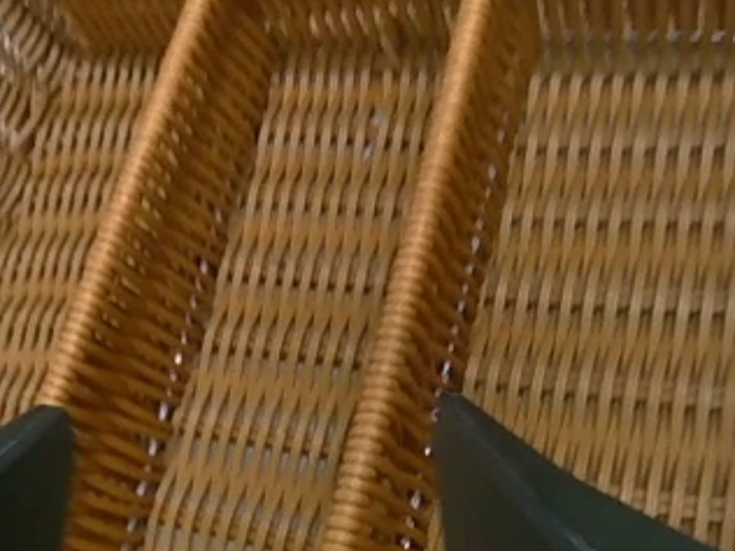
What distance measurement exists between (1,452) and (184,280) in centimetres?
15.7

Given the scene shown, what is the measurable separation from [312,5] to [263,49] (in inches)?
0.97

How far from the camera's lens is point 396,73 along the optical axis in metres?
0.294

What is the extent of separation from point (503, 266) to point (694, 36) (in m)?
0.080

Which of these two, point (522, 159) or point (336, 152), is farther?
point (336, 152)

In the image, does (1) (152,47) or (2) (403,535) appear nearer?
(2) (403,535)

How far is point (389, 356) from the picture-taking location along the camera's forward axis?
0.199 meters

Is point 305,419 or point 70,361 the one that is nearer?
point 70,361

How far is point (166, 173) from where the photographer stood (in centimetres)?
25.6

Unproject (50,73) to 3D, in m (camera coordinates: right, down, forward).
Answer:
(-0.119, -0.076, 0.334)

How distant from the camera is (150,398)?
25.9 cm

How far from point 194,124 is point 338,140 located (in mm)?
48

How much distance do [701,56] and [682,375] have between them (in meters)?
0.091

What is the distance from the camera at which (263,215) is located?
288 mm

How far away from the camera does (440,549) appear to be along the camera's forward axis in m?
0.231

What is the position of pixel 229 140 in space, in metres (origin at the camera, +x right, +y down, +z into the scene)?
(-0.044, -0.042, 0.285)

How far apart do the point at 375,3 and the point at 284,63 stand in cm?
4.6

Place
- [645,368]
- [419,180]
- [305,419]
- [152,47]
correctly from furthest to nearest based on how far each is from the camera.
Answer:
[152,47], [305,419], [645,368], [419,180]

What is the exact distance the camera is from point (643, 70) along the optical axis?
0.265 m

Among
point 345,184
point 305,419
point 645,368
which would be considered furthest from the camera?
point 345,184

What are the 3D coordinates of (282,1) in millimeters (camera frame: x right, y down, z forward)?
(-27, -85, 284)

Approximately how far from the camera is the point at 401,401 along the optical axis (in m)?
0.202

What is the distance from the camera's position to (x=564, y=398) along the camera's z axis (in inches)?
9.27
